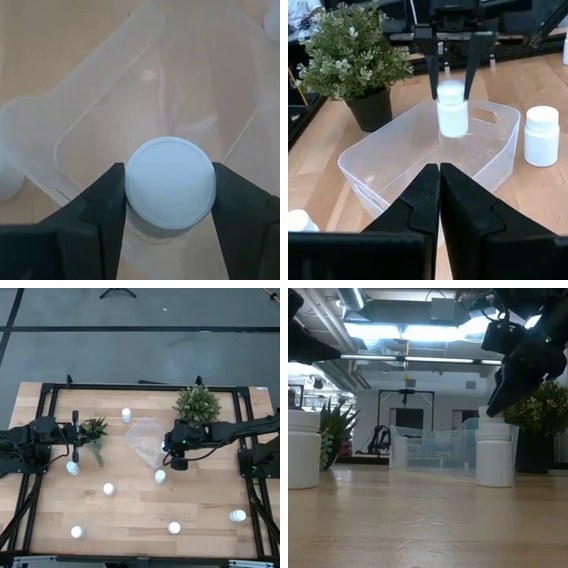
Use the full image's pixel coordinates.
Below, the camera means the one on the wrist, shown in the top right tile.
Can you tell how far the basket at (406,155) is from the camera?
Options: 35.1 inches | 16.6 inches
16.6 inches
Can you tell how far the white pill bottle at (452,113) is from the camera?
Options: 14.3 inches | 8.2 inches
14.3 inches
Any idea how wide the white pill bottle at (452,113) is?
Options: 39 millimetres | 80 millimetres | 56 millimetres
39 millimetres
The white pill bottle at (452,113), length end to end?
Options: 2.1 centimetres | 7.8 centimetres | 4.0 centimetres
7.8 centimetres
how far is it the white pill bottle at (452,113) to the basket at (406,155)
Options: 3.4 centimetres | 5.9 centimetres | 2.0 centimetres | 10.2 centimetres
10.2 centimetres
